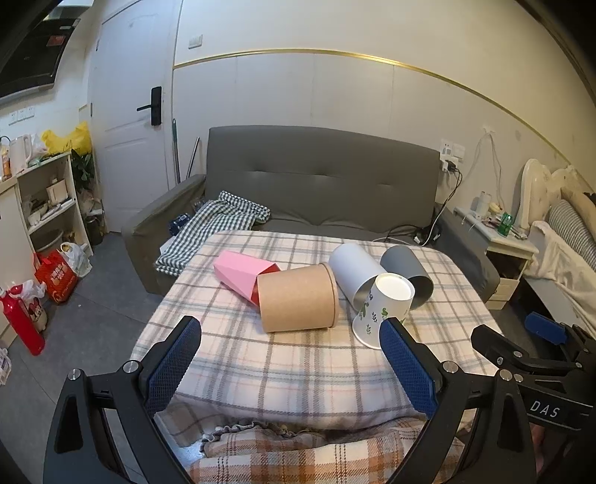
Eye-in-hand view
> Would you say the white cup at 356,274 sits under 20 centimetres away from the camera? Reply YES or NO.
NO
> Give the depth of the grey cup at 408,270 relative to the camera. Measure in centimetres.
30.5 centimetres
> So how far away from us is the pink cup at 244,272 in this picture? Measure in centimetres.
30.1 centimetres
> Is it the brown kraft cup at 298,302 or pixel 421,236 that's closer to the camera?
the brown kraft cup at 298,302
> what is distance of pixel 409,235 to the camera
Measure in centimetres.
97.8 centimetres
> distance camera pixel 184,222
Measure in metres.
0.894 metres
